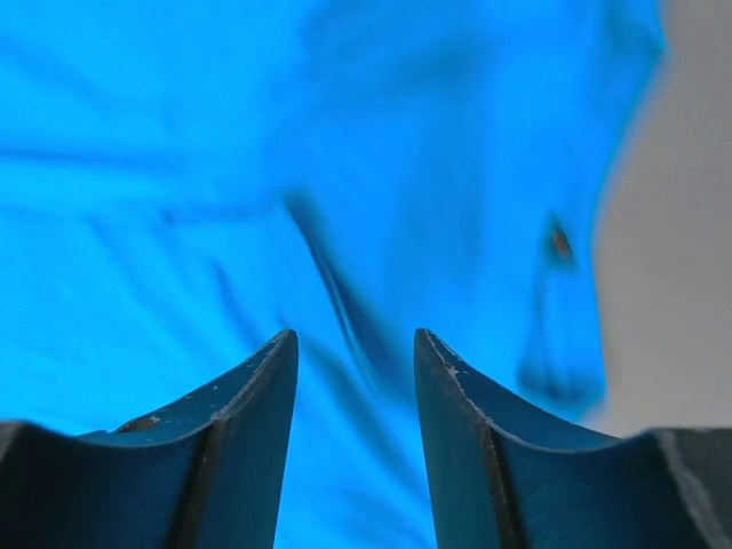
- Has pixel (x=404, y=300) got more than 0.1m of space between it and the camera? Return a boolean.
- true
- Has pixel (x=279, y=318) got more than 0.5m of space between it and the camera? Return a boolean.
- false
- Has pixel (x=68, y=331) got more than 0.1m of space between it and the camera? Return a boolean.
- true
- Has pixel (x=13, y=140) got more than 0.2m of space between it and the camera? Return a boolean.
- true
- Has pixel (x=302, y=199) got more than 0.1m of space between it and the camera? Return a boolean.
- true
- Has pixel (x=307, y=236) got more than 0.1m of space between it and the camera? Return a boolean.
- true
